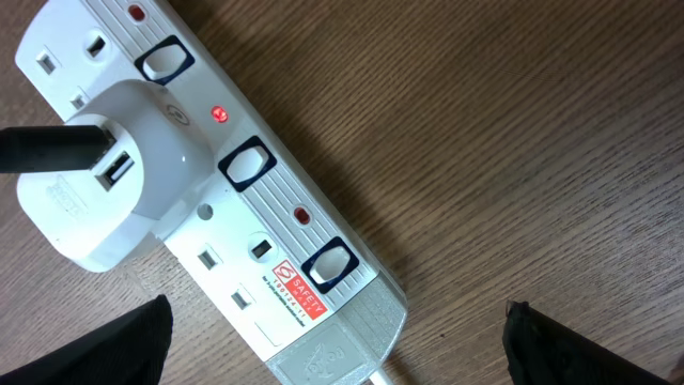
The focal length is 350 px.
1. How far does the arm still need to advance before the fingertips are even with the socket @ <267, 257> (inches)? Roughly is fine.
2 inches.
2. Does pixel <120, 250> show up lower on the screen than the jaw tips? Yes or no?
No.
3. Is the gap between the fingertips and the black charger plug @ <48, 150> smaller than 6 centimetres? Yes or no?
No.
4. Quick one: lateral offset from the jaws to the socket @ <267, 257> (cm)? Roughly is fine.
3 centimetres to the left.
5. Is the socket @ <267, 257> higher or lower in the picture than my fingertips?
Higher.
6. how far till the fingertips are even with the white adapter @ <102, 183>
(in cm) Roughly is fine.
3 centimetres.
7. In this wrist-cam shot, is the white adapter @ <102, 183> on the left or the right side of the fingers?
Left.
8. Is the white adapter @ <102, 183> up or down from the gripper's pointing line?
Up.
